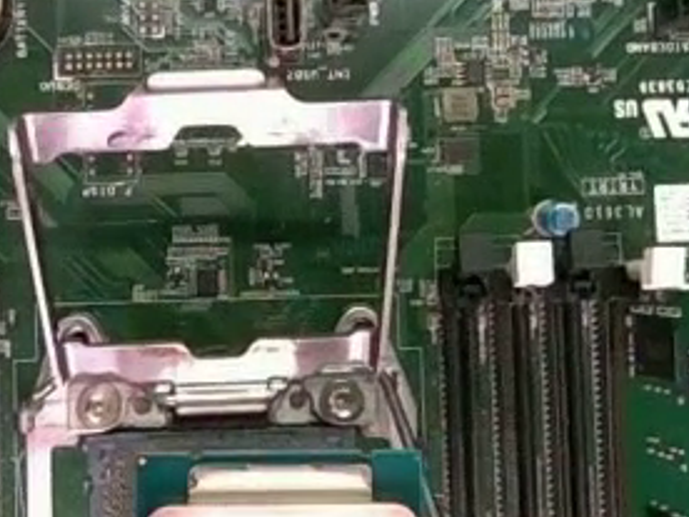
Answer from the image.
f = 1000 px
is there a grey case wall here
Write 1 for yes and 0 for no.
0
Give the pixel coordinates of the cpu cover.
(208, 116)
